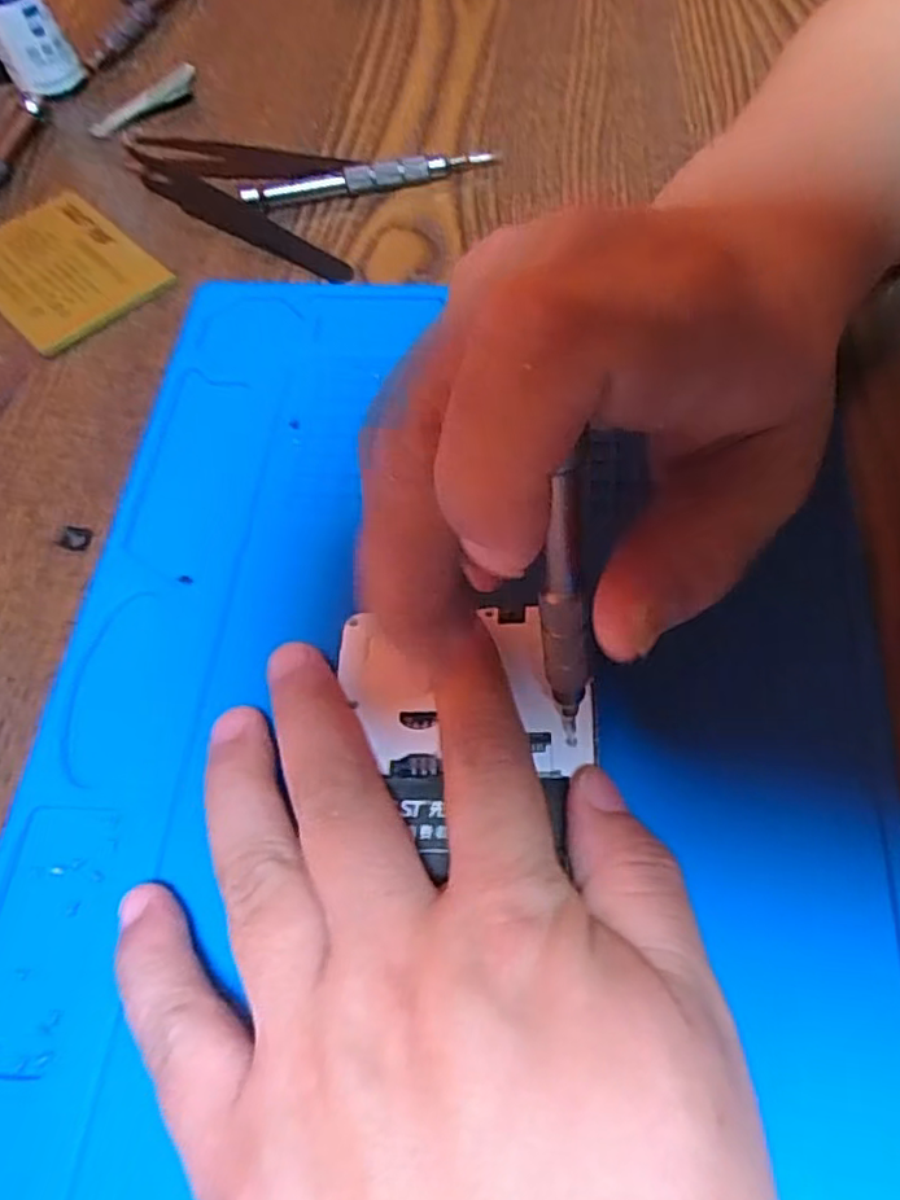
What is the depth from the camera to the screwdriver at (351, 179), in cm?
32.4
